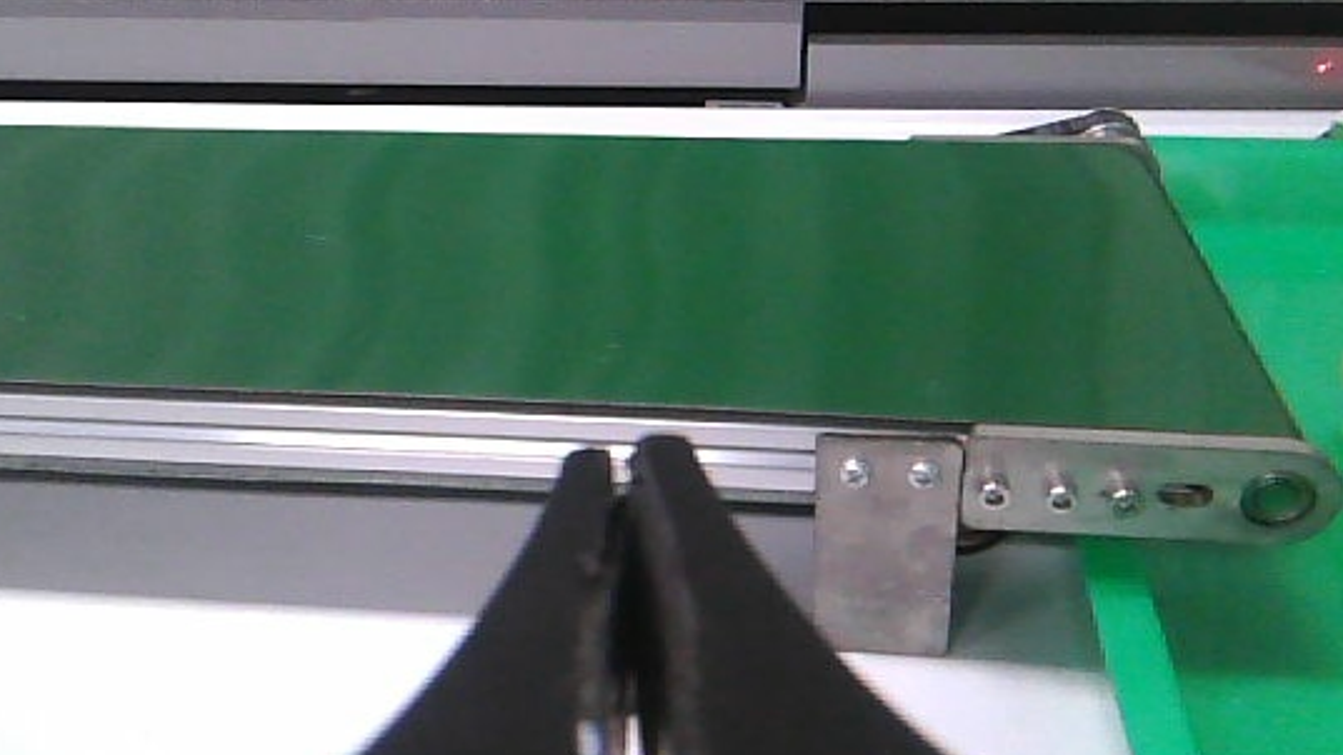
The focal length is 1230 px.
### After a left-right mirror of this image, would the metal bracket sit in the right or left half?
Left

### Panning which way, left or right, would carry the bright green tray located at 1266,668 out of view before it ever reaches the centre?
Left

